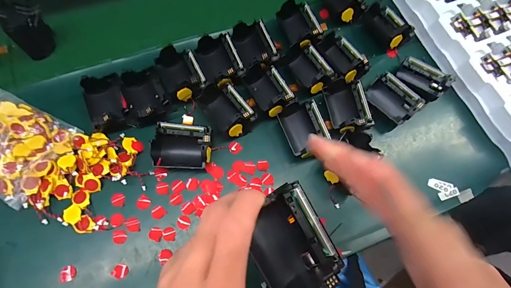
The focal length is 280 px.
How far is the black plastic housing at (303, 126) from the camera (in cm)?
37.2
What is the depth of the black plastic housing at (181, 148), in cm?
35.0
